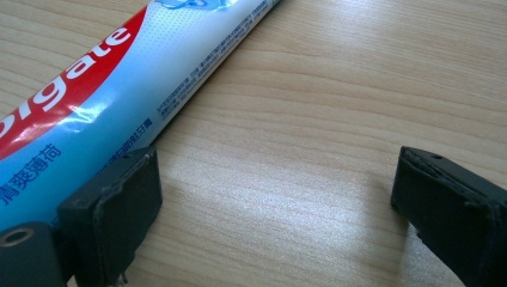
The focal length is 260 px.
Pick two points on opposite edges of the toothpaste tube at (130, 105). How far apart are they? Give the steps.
Actual size ≈ 3.8 cm
Endpoints: (87, 53), (156, 136)
Apparent size = √((156 − 87)² + (136 − 53)²) = 108 px
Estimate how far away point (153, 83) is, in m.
0.096
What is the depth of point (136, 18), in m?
0.106
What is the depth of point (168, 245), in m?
0.095
